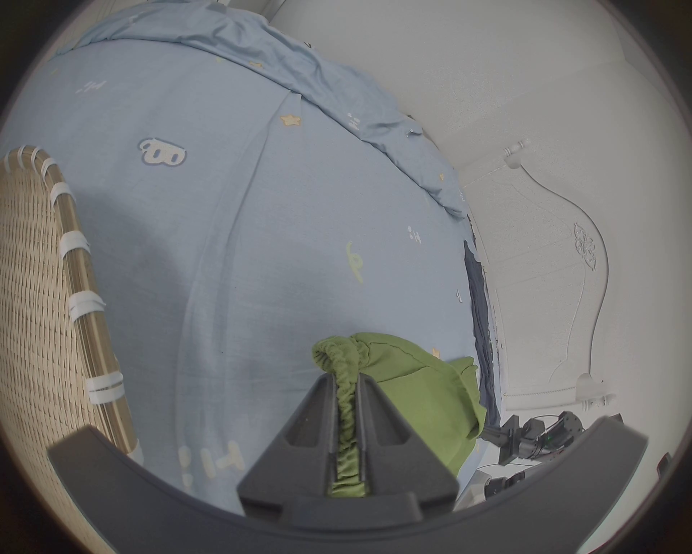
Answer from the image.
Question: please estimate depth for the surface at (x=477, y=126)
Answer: 39.6in

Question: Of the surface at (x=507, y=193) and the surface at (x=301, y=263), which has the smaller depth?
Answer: The surface at (x=301, y=263)

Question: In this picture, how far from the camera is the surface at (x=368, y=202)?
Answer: 11.5in

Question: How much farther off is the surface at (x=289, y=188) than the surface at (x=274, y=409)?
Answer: 2.8in

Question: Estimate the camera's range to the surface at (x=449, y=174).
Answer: 24.5in

